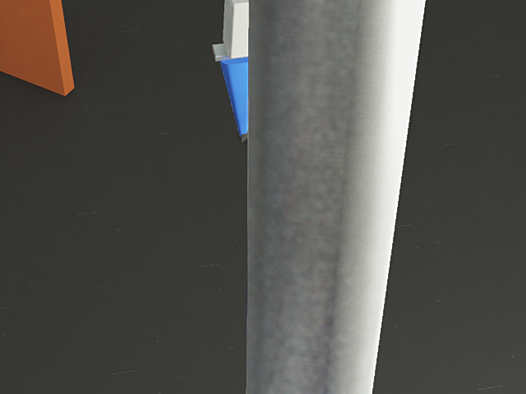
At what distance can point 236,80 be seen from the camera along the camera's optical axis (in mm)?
857

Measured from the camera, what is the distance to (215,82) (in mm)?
2401

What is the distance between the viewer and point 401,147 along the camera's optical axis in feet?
1.40

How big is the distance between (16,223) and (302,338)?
1.66 m

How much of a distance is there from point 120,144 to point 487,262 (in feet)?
2.84

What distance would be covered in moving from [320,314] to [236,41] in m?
0.40

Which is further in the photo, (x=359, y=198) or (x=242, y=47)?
(x=242, y=47)

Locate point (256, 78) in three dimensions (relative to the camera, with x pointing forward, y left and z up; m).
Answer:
(0.404, 0.003, 0.050)

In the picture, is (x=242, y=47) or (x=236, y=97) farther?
(x=236, y=97)

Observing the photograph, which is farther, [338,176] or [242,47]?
[242,47]

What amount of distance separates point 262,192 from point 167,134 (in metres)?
1.84

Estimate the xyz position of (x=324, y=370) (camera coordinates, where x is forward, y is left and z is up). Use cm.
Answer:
(49.1, -3.1, -8.8)

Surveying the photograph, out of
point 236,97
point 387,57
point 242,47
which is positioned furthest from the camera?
point 236,97

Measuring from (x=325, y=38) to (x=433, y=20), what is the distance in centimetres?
232.4

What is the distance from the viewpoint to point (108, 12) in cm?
260.8

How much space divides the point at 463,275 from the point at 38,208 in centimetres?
91.0

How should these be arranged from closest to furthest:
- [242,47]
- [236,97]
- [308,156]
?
[308,156] → [242,47] → [236,97]

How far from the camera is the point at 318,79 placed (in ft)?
1.25

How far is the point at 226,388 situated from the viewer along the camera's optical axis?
1762 mm

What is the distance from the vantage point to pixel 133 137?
2248mm

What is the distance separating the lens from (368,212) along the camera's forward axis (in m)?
0.43

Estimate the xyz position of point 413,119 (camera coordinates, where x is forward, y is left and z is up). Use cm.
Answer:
(231.4, -36.2, 18.6)

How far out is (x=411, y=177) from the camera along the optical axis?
216.9 centimetres
